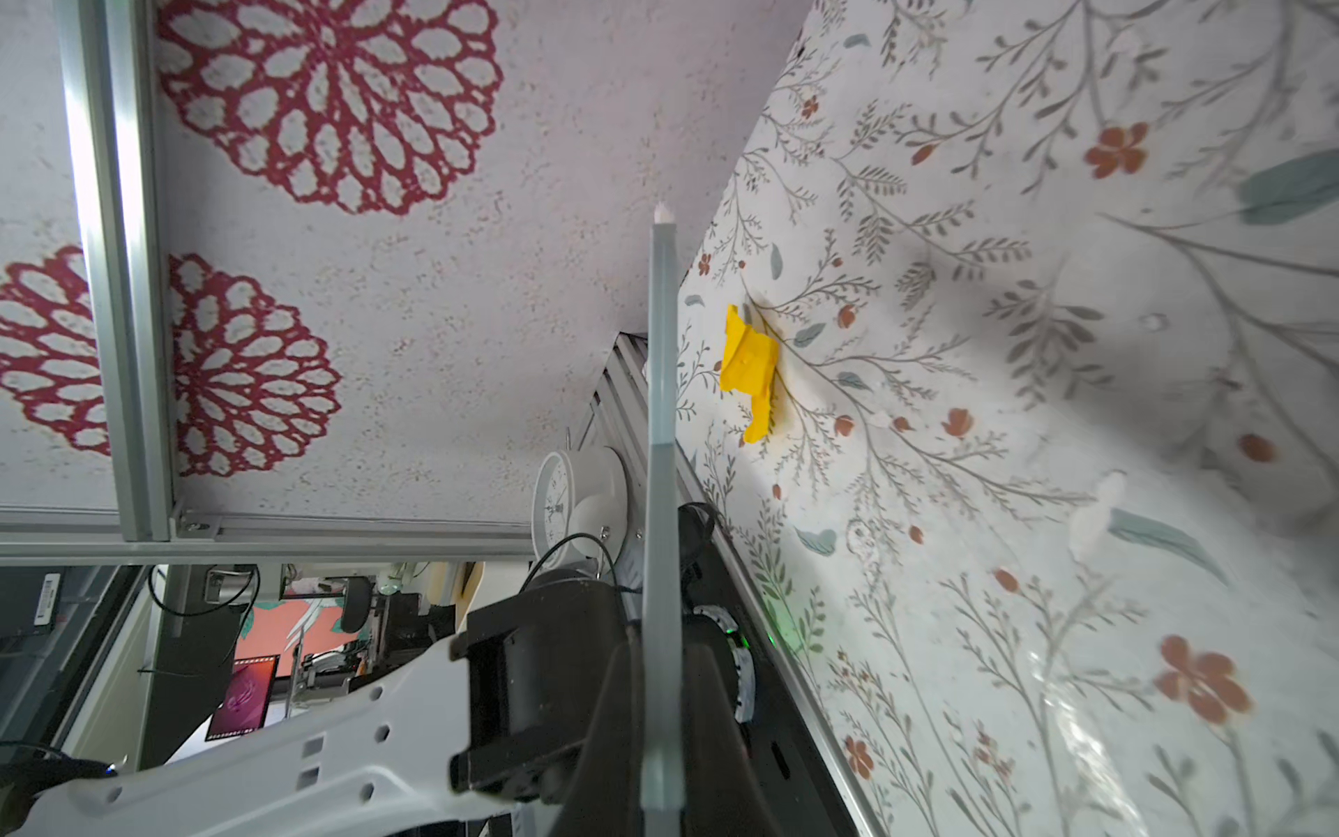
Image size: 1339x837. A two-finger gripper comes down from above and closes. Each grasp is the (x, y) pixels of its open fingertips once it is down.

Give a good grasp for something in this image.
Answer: [[720, 404], [789, 322]]

